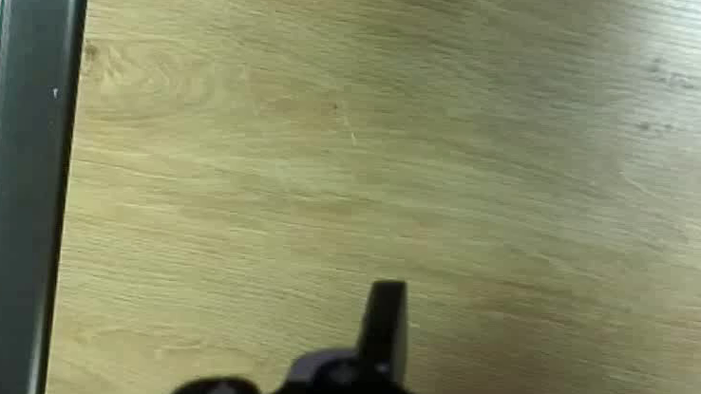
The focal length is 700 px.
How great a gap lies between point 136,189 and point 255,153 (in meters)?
0.080

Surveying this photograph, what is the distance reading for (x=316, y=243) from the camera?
1.328 feet

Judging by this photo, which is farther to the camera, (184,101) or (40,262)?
(40,262)

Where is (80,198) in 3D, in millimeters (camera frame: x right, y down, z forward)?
(-162, 2, 451)

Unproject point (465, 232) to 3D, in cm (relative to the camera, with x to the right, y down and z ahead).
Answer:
(6.3, 1.9, 37.7)

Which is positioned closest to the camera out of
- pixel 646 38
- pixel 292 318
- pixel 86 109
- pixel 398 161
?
pixel 646 38

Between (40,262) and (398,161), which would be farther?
(40,262)

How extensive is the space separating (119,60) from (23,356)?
0.202m

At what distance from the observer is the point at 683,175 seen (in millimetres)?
339

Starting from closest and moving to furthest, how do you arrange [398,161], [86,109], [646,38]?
[646,38] → [398,161] → [86,109]

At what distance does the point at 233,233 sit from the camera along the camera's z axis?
421mm

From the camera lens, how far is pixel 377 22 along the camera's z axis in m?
0.386

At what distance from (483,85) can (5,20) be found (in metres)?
0.294

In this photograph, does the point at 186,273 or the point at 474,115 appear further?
the point at 186,273

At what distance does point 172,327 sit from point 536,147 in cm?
24.2

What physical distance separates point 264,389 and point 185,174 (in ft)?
0.445

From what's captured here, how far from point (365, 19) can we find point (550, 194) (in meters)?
0.138

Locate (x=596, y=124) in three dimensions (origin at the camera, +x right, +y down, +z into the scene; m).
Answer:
(0.128, -0.038, 0.352)

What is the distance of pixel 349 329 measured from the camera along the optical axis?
1.316 ft

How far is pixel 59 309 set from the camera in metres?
0.461

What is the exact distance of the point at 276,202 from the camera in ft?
1.348

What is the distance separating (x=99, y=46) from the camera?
0.441 m

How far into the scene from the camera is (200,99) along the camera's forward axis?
0.422 meters
